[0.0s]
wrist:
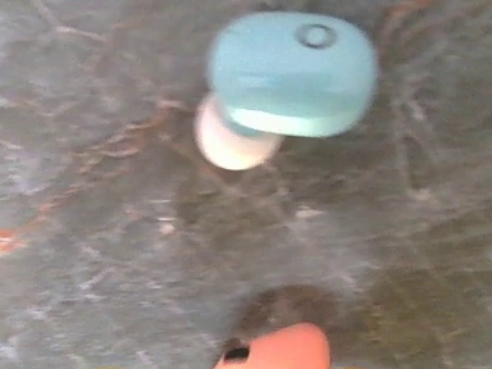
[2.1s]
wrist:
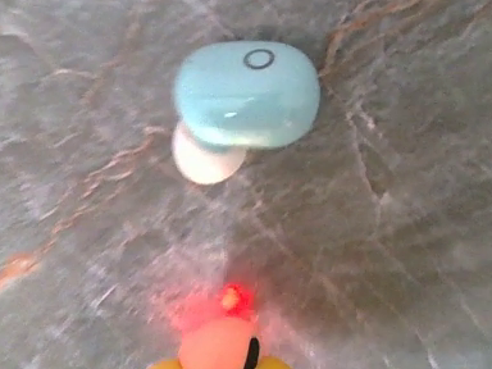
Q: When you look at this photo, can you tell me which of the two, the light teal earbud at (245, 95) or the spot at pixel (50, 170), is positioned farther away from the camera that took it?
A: the spot at pixel (50, 170)
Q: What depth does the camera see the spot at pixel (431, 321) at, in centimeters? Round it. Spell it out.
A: nine centimetres
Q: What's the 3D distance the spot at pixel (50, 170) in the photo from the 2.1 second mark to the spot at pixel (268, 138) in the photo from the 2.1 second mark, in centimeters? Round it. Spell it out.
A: five centimetres
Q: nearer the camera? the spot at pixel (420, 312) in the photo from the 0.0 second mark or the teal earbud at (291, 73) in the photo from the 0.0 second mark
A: the teal earbud at (291, 73) in the photo from the 0.0 second mark
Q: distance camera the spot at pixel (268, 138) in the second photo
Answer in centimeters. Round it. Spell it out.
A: seven centimetres
